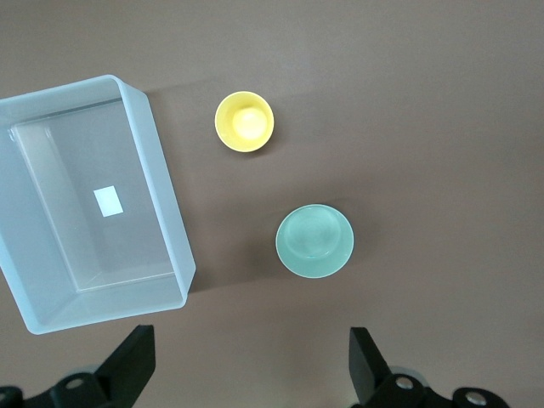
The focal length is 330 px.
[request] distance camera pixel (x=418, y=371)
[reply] Approximately 24.1 inches.
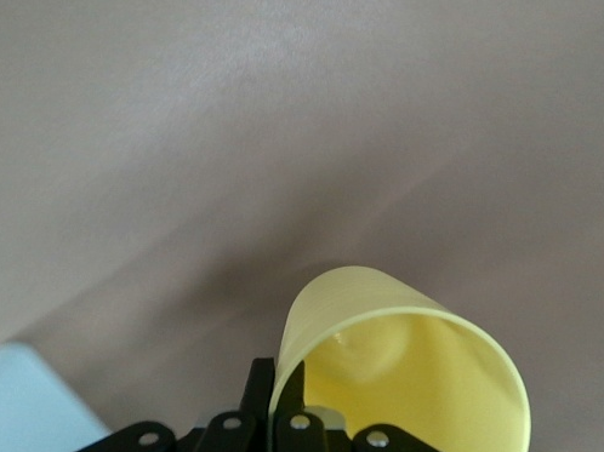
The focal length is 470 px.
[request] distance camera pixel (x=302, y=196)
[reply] Approximately 9.2 inches.
